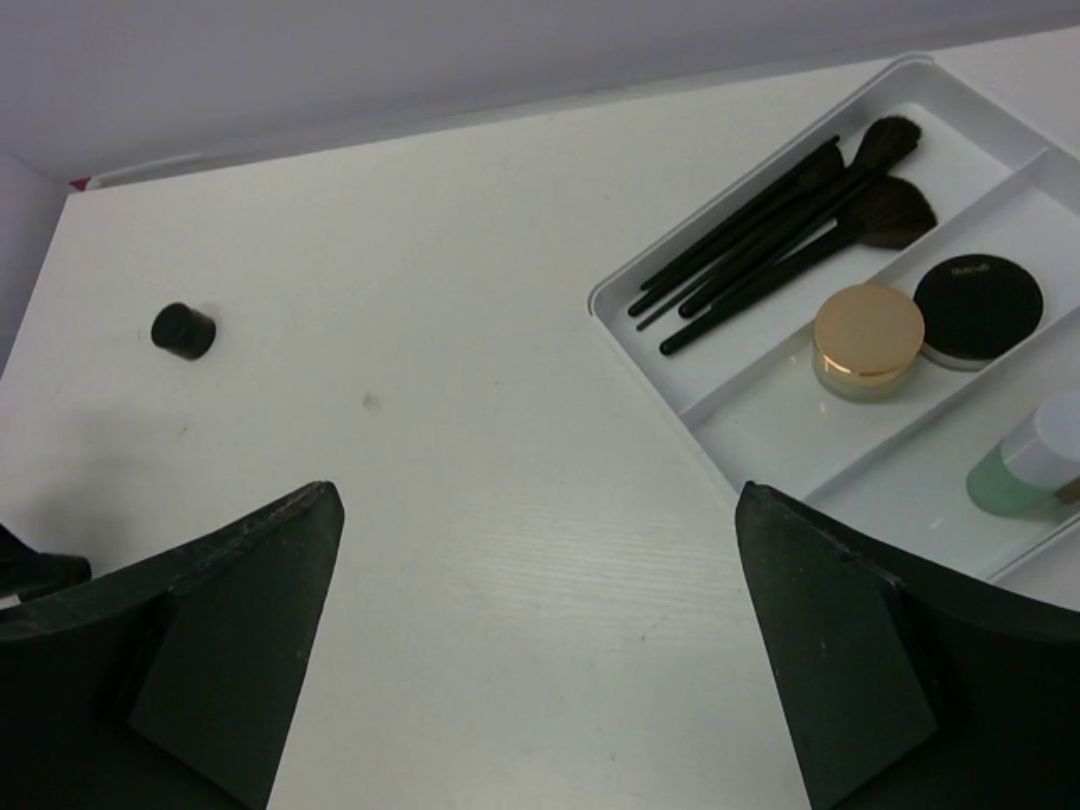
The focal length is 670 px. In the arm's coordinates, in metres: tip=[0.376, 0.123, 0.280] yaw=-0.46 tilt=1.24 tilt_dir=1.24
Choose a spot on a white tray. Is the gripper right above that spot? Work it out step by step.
White tray: at (633, 329)
Going straight down, the gripper lands at: (697, 594)
Gap right in the image ≈ -0.029 m
Gap up in the image ≈ 0.175 m
Image right, in the arm's axes = (cos(yaw), sin(yaw)) = (cos(-0.46), sin(-0.46)) = (0.896, -0.444)
Image up, in the arm's axes = (-sin(yaw), cos(yaw)) = (0.444, 0.896)
Move = gap right × image right + gap up × image up = -0.029 × (0.896, -0.444) + 0.175 × (0.444, 0.896) = (0.052, 0.170) m
Target = tip + move = (0.376, 0.123) + (0.052, 0.170) = (0.428, 0.293) m
Length of the move = √(0.052² + 0.170²) = 0.178 m
Lined up (within 0.02 m)? 0.178 ≥ 0.02, so no
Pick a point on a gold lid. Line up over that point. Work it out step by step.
Gold lid: at (868, 334)
Going straight down, the gripper lands at: (697, 594)
Gap right in the image ≈ 0.108 m
Gap up in the image ≈ 0.129 m
Image right, in the arm's axes = (cos(yaw), sin(yaw)) = (cos(-0.46), sin(-0.46)) = (0.896, -0.444)
Image up, in the arm's axes = (-sin(yaw), cos(yaw)) = (0.444, 0.896)
Move = gap right × image right + gap up × image up = 0.108 × (0.896, -0.444) + 0.129 × (0.444, 0.896) = (0.154, 0.068) m
Target = tip + move = (0.376, 0.123) + (0.154, 0.068) = (0.530, 0.191) m
Length of the move = √(0.154² + 0.068²) = 0.168 m
Lined up before moving (within 0.02 m)? 0.168 ≥ 0.02, so no
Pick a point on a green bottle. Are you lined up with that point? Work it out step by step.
Green bottle: at (1020, 464)
Going straight down, the gripper lands at: (697, 594)
Gap right in the image ≈ 0.151 m
Gap up in the image ≈ 0.042 m
Image right, in the arm's axes = (cos(yaw), sin(yaw)) = (cos(-0.46), sin(-0.46)) = (0.896, -0.444)
Image up, in the arm's axes = (-sin(yaw), cos(yaw)) = (0.444, 0.896)
Move = gap right × image right + gap up × image up = 0.151 × (0.896, -0.444) + 0.042 × (0.444, 0.896) = (0.154, -0.029) m
Target = tip + move = (0.376, 0.123) + (0.154, -0.029) = (0.530, 0.094) m
Length of the move = √(0.154² + (-0.029)²) = 0.157 m
Lined up (within 0.02 m)? 0.157 ≥ 0.02, so no
